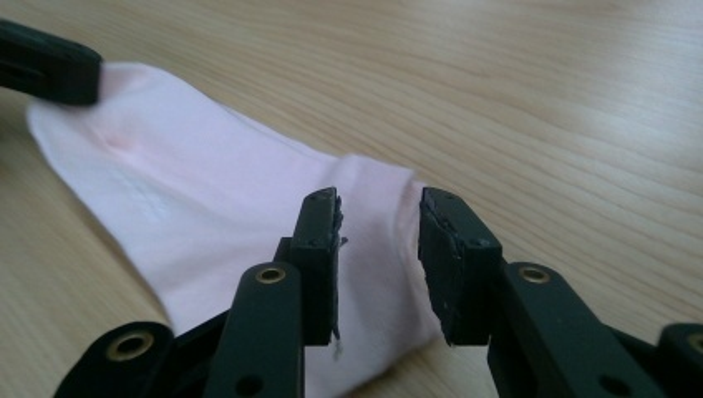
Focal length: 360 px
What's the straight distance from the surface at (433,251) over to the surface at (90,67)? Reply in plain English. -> The distance is about 176 millimetres.
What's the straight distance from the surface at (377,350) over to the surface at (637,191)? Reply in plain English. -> The distance is about 115 millimetres.
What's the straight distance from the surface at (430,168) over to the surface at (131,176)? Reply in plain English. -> The distance is about 128 millimetres.
